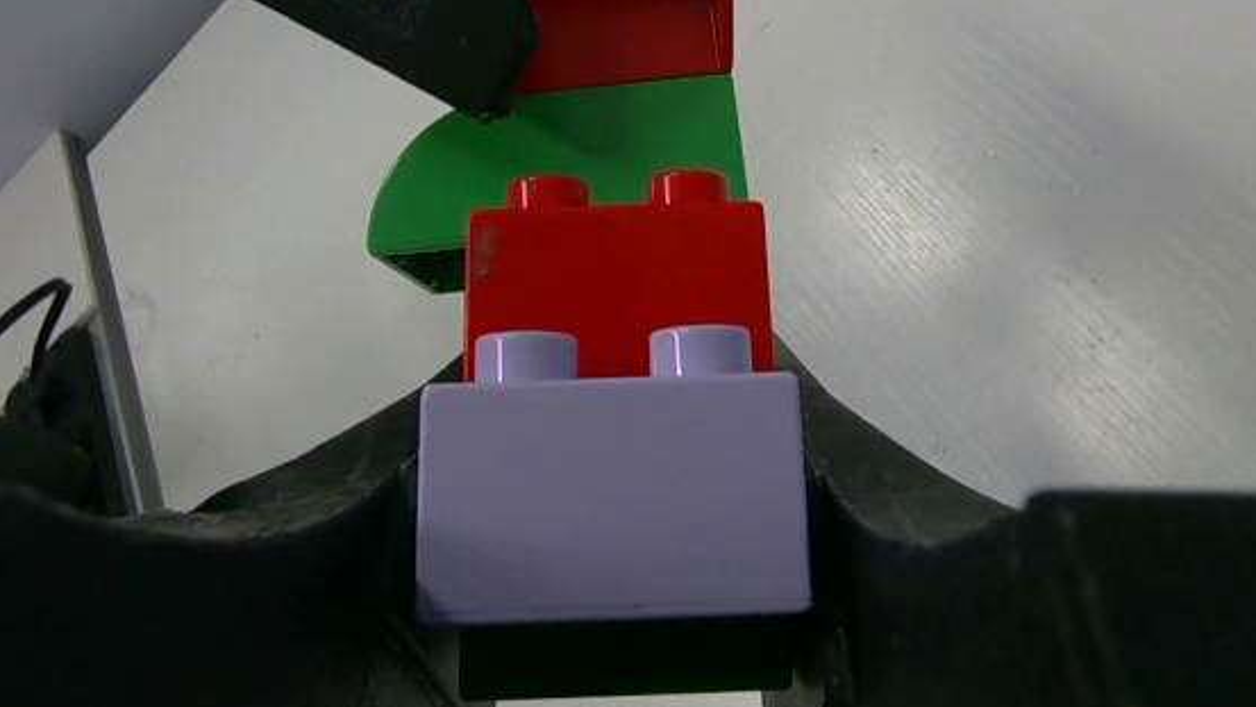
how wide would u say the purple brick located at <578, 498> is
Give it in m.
0.021 m
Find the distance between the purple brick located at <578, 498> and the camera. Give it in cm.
8.0 cm
